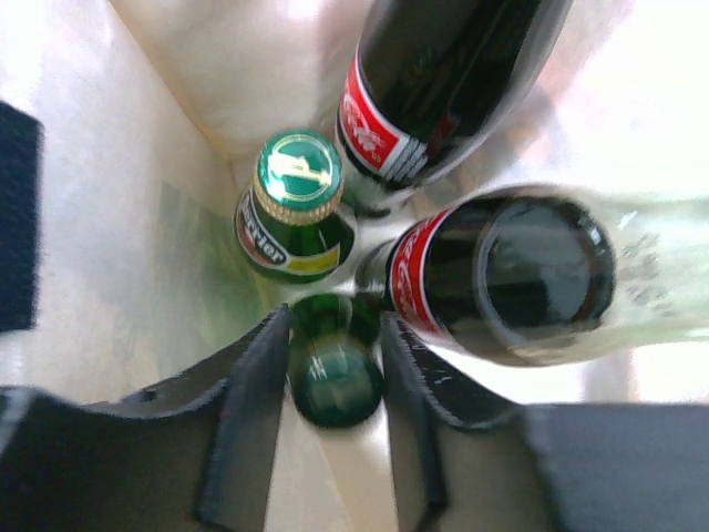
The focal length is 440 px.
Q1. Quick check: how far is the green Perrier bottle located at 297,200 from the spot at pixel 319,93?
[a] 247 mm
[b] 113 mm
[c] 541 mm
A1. b

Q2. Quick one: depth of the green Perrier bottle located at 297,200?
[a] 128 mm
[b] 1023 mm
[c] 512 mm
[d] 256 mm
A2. a

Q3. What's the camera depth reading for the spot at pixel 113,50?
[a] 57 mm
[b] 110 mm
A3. b

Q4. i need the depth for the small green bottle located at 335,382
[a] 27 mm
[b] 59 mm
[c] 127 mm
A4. c

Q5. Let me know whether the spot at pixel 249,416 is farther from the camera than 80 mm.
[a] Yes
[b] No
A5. a

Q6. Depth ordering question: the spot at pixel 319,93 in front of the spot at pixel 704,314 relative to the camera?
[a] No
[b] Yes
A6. a

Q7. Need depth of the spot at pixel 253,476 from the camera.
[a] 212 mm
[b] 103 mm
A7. b

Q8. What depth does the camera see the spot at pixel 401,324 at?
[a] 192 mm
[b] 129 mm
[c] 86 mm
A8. b

